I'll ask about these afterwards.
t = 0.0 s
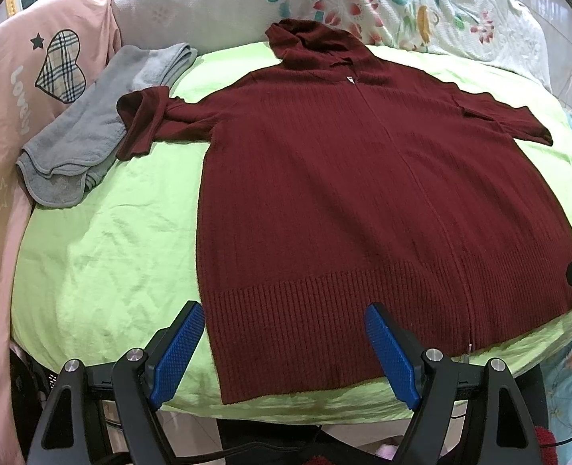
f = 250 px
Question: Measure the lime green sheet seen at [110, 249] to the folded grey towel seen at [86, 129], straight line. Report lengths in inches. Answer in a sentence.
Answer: I'd say 11.2 inches.

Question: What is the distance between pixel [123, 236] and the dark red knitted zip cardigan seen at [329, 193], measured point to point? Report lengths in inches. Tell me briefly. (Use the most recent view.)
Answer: About 9.1 inches.

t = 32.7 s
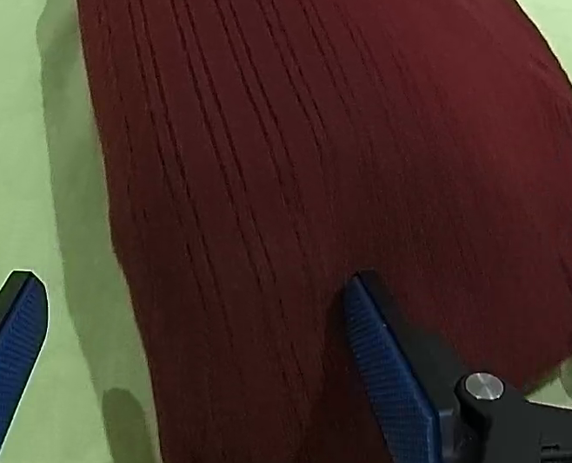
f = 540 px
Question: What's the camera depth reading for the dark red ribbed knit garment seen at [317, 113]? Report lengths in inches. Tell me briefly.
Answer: Close to 5.3 inches.

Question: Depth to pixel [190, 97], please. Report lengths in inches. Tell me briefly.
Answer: 5.2 inches from the camera.

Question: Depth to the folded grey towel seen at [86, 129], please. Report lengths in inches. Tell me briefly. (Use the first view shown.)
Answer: Depth: 12.4 inches.

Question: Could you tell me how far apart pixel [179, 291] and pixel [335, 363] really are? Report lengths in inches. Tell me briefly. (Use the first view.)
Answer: ~5.6 inches

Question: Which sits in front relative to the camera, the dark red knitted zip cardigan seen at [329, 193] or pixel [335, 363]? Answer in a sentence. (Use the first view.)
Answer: I'd say pixel [335, 363].

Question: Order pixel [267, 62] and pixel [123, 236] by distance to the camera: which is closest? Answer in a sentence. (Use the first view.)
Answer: Pixel [123, 236] sits closer.

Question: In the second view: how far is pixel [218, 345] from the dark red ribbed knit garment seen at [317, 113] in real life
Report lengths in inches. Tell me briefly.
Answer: Approximately 2.5 inches.

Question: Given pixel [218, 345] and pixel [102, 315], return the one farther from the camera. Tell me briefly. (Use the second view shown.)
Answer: Probably pixel [102, 315].

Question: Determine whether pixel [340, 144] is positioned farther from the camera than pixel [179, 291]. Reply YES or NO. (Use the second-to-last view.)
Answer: YES

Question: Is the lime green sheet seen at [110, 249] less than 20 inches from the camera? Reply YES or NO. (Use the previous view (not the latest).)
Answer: YES

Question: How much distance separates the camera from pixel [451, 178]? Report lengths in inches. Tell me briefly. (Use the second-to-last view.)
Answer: Roughly 8.9 inches.

